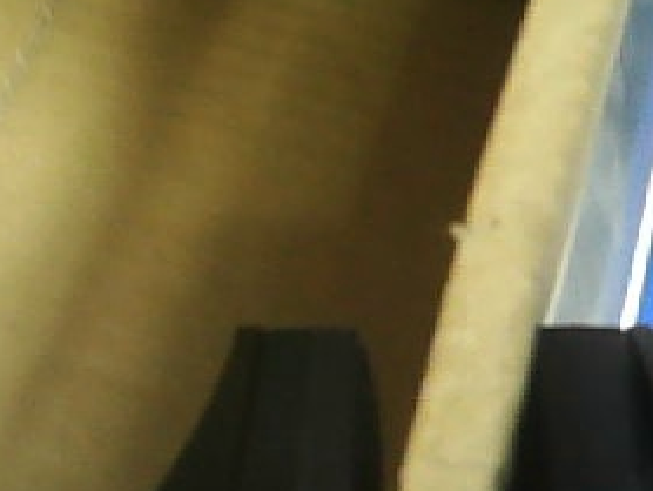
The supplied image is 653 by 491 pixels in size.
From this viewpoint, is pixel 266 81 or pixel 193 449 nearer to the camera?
pixel 193 449

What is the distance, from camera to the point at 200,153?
317mm

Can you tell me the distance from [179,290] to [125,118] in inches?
2.05

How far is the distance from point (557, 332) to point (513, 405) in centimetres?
1.0

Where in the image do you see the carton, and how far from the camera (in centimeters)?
(31,153), 31.9 centimeters

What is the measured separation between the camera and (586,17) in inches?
4.72

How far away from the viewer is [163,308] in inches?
11.90

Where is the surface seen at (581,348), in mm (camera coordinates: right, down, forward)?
(24, 10, 111)

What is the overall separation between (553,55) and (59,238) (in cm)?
21.3

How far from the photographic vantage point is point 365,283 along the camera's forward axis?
0.30m

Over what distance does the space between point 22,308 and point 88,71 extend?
0.07 m

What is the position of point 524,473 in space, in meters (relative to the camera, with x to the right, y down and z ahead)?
(0.018, 0.020, 0.107)

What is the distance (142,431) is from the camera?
29.3 centimetres

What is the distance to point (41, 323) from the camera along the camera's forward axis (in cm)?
30.5

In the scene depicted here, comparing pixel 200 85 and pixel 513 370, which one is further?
pixel 200 85

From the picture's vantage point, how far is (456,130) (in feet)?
1.03

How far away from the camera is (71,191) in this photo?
1.033ft
